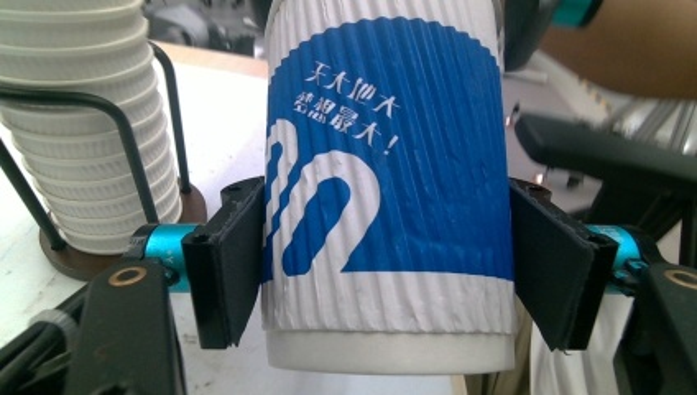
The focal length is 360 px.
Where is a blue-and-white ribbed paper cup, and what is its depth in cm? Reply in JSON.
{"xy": [388, 285], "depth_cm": 6.8}
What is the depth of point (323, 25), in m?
0.082
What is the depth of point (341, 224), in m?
0.072
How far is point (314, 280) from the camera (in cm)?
7.2
